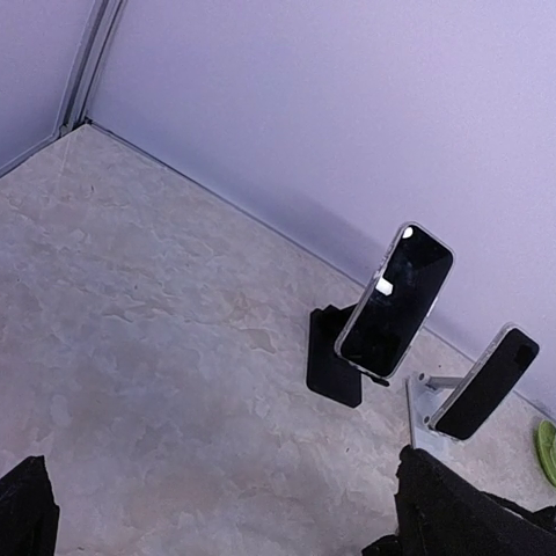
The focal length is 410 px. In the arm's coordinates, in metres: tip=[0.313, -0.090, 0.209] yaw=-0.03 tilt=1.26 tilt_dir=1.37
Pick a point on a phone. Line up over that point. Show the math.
Phone: at (393, 309)
Going straight down, the gripper lands at: (86, 543)
Gap right in the image ~ 0.234 m
Gap up in the image ~ 0.205 m
Image right, in the arm's axes = (cos(yaw), sin(yaw)) = (cos(-0.03), sin(-0.03)) = (1.000, -0.030)
Image up, in the arm's axes = (-sin(yaw), cos(yaw)) = (0.030, 1.000)
Move = gap right * image right + gap up * image up = 0.234 * (1.000, -0.030) + 0.205 * (0.030, 1.000) = (0.240, 0.198) m
New position = tip + move = (0.313, -0.090) + (0.240, 0.198) = (0.553, 0.108) m
Length of the move = sqrt(0.240**2 + 0.198**2) = 0.311 m
Already lined up (within 0.02 m)? 0.311 >= 0.02, so no
